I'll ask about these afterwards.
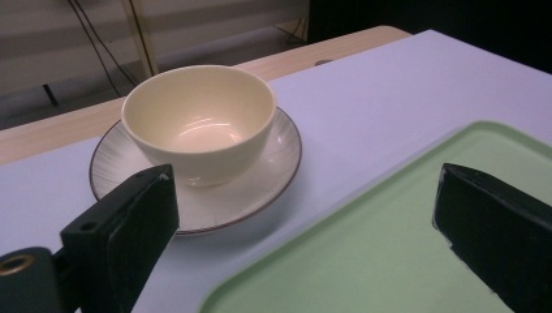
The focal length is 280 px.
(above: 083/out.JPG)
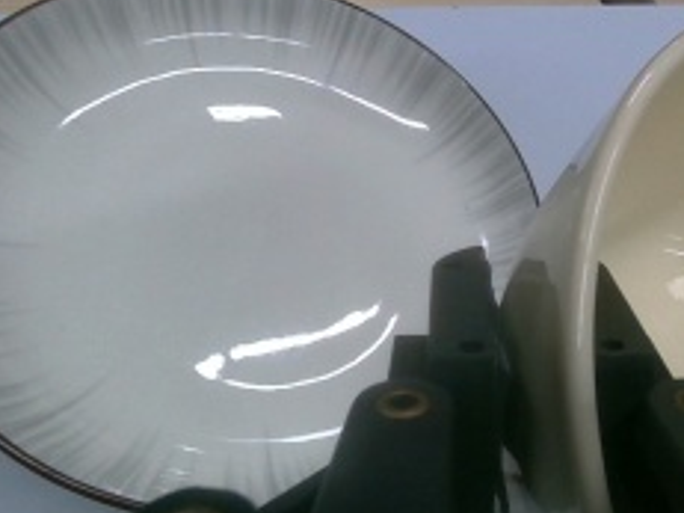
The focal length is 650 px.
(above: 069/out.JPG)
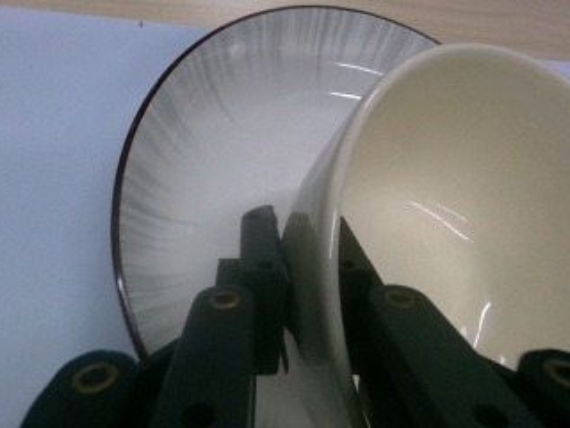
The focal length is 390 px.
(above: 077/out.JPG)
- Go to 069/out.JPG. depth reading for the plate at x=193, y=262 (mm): 208
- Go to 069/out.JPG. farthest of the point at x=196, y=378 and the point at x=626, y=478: point at x=196, y=378
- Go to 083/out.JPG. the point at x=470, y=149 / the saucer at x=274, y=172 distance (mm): 216
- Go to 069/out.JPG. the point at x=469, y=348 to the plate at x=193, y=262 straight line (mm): 144
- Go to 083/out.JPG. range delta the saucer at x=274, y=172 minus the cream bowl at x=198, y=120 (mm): -40
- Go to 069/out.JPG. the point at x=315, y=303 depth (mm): 210
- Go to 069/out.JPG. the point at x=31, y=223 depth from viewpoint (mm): 199
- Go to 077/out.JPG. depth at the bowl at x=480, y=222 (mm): 138
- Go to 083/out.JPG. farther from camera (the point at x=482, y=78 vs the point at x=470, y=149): point at x=482, y=78
